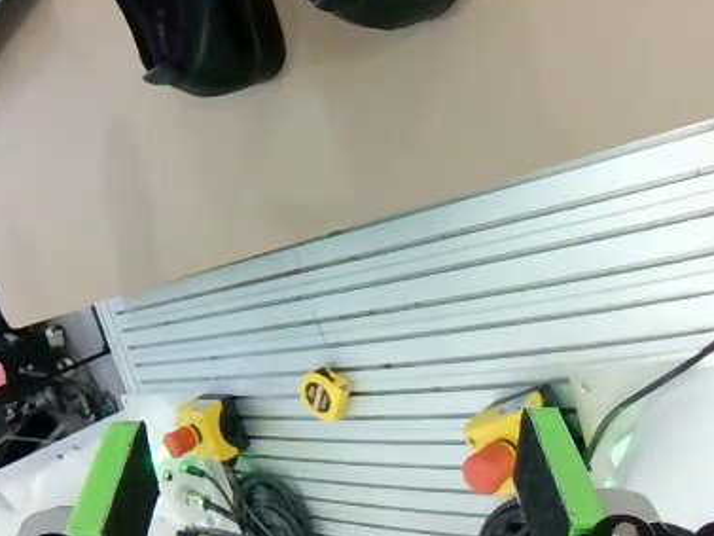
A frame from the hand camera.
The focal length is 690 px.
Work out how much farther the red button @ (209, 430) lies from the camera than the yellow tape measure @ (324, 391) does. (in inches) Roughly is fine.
Estimated 5 inches.
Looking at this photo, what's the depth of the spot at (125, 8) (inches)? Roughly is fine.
Roughly 18 inches from the viewpoint.
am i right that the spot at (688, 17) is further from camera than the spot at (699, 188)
no
